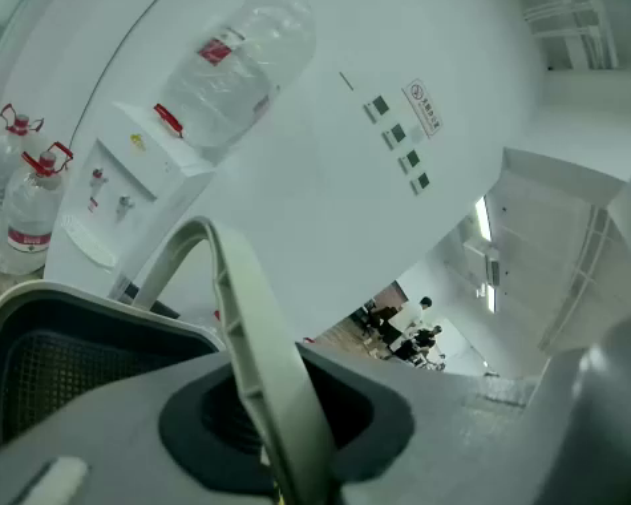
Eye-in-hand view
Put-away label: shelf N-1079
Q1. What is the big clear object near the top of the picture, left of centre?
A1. It is a large clear plastic water bottle with a red handle.

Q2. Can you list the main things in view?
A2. Water bottles, a water dispenser, a pale curved handle, a dark-lined basket, wall switches, a wall sign, people and ceiling lights.

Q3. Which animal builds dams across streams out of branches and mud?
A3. Beavers build dams out of branches and mud.

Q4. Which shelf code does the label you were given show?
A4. N-1079

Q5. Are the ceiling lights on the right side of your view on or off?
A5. They are on.

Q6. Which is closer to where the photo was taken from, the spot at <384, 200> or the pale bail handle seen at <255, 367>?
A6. pale bail handle seen at <255, 367>

